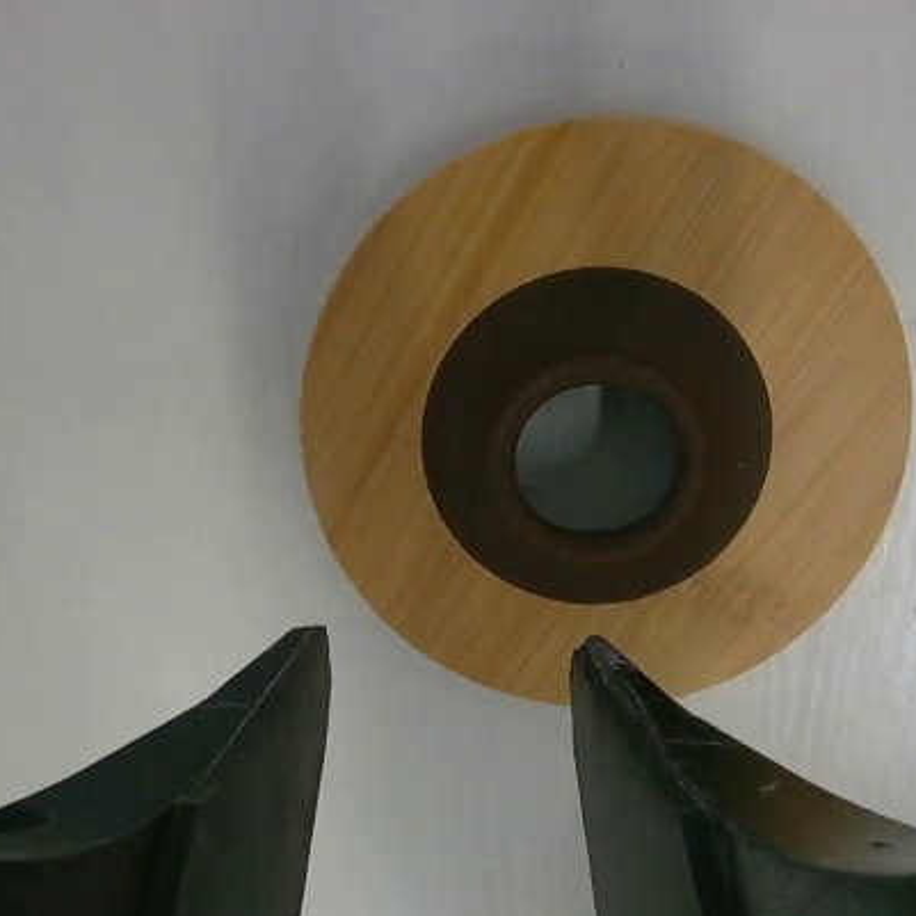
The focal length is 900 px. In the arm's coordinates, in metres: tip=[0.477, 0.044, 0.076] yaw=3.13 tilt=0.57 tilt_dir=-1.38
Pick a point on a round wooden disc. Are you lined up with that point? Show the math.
Round wooden disc: pixel (679, 202)
Where the gripper would land: (472, 576)
Error right in the image ~ 0.037 m
Error up in the image ~ 0.073 m
Image right, in the arm's axes = (cos(yaw), sin(yaw)) = (cos(3.13), sin(3.13)) = (-1.000, 0.012)
Image up, in the arm's axes = (-sin(yaw), cos(yaw)) = (-0.012, -1.000)
Move = error right * image right + error up * image up = 0.037 * (-1.000, 0.012) + 0.073 * (-0.012, -1.000) = (-0.038, -0.073) m
Target = tip + move = (0.477, 0.044) + (-0.038, -0.073) = (0.439, -0.029) m
Length of the move = sqrt((-0.038)**2 + (-0.073)**2) = 0.082 m
Lined up (within 0.02 m)? 0.082 >= 0.02, so no
